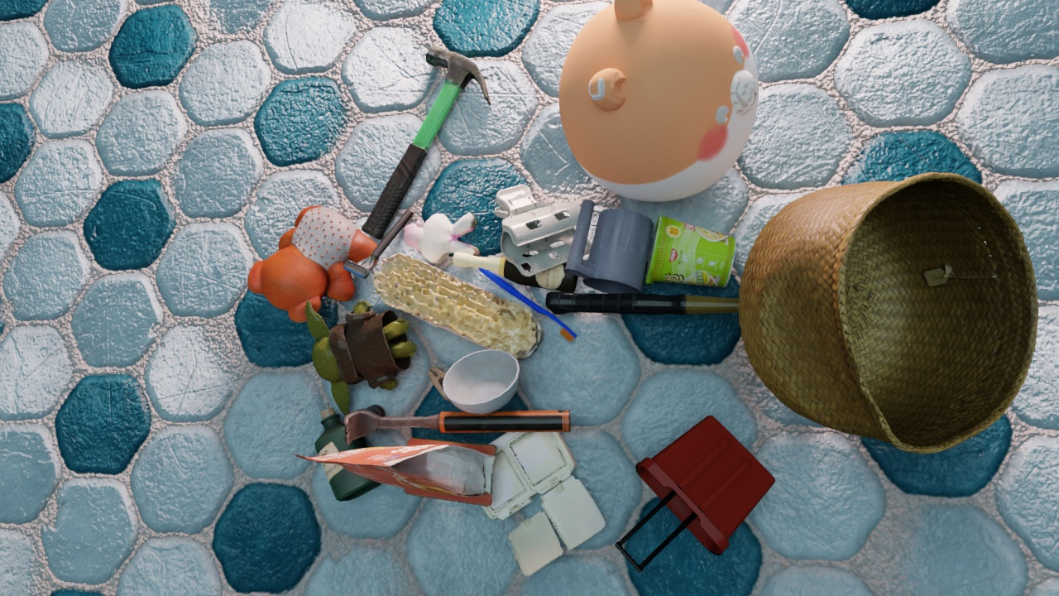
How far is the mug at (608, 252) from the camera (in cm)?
105.2
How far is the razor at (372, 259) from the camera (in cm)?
114.9
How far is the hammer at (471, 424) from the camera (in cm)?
103.0
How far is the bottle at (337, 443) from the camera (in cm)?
109.6
